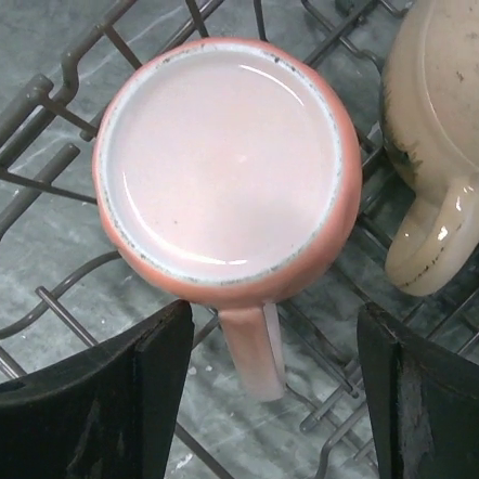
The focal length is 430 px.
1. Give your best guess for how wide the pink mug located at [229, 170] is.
75 mm
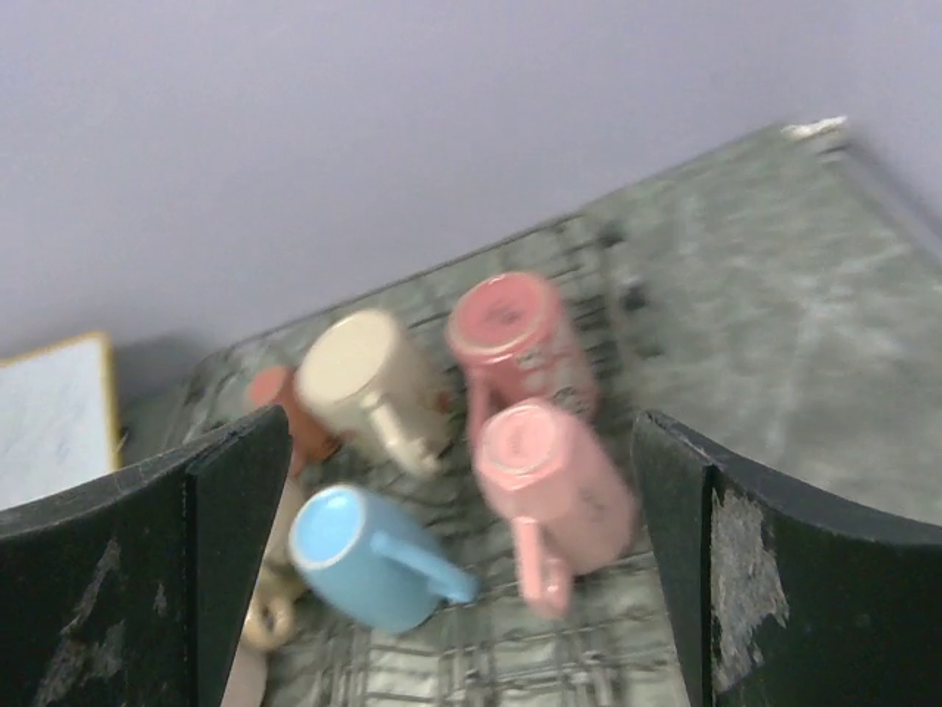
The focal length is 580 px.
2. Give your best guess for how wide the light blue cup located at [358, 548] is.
75 mm
